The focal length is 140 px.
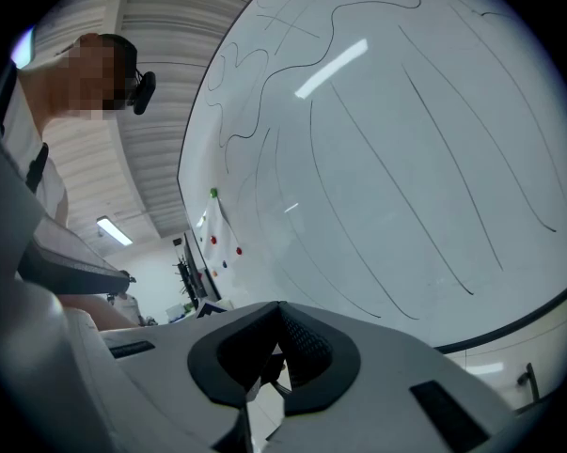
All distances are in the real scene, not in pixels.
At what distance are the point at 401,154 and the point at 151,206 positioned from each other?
3.484 meters

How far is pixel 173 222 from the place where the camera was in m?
3.119

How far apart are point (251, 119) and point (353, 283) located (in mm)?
329

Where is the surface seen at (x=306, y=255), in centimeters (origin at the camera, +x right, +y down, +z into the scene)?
(3.6, 4.6, 22.1)

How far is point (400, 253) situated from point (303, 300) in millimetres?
186

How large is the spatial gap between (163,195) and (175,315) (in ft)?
7.666

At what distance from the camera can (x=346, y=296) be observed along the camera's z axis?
18.7cm

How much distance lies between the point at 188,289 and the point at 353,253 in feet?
7.308

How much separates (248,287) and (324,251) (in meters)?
0.282

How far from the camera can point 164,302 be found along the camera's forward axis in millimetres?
2467

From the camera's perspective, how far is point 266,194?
0.250m

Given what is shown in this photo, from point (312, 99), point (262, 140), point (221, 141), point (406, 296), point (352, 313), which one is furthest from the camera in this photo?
point (221, 141)

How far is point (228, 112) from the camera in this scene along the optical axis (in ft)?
0.905

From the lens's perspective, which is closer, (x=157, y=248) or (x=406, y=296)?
(x=406, y=296)

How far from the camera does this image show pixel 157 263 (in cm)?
274.4

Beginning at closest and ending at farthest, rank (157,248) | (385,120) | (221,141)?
(385,120) < (221,141) < (157,248)

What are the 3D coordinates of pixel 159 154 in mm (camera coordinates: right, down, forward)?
(-1796, -1059, 1539)

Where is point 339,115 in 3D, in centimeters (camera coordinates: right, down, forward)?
(6.8, -13.4, 13.9)

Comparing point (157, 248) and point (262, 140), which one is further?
point (157, 248)

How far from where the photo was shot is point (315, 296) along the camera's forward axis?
22.6 cm

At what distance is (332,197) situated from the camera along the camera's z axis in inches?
6.82

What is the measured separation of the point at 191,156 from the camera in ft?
1.619

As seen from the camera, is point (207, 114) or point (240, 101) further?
point (207, 114)
